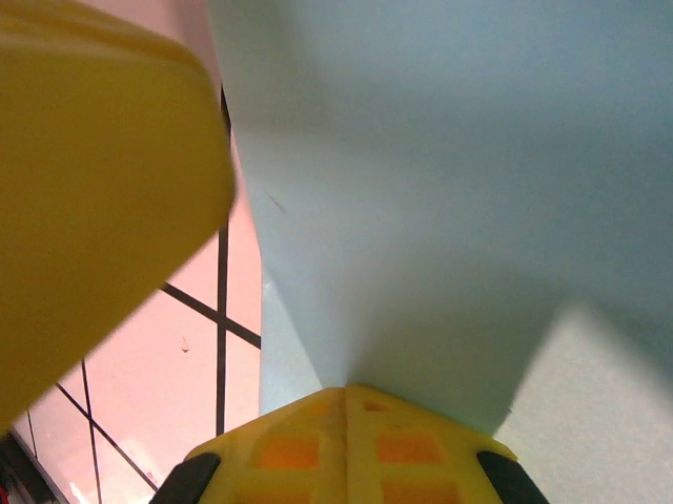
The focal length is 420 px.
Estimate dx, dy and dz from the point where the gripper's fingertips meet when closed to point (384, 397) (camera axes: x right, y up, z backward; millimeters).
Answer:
(8, 6, 10)

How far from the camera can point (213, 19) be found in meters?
0.094

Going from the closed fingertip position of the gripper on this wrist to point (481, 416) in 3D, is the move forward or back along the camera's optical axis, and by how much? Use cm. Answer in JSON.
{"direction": "back", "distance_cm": 1.8}

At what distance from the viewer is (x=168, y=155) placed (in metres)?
0.035

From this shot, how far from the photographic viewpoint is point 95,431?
20.6 cm

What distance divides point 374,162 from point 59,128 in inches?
2.23

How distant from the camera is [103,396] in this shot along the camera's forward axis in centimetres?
18.9

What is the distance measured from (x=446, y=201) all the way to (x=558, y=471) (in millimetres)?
49

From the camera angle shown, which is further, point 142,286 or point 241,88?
point 241,88

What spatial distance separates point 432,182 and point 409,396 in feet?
0.142

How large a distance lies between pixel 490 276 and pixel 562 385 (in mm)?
20

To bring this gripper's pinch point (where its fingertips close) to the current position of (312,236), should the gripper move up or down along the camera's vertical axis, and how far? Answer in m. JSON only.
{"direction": "up", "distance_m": 0.039}

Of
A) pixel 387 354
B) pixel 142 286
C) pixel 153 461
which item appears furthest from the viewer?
pixel 153 461

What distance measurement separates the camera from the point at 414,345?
0.081m

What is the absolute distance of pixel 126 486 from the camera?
0.645ft

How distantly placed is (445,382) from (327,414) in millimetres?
23

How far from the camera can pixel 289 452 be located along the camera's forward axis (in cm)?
7.1

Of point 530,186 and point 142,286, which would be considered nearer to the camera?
point 142,286

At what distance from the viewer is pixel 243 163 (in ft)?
0.324

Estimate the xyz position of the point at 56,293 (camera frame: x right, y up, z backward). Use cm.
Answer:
(-2.1, -0.3, -3.0)

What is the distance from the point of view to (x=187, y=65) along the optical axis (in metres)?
0.035

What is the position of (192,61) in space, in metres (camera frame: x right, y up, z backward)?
(-0.013, 0.018, -0.037)

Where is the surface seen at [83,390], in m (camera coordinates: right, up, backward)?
(-0.125, -0.066, -0.204)

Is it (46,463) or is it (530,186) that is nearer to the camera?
(530,186)

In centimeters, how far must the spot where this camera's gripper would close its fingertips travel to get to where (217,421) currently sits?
5.9

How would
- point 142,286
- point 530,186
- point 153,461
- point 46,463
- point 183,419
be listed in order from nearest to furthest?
1. point 142,286
2. point 530,186
3. point 183,419
4. point 153,461
5. point 46,463

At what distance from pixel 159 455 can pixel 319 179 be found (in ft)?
0.464
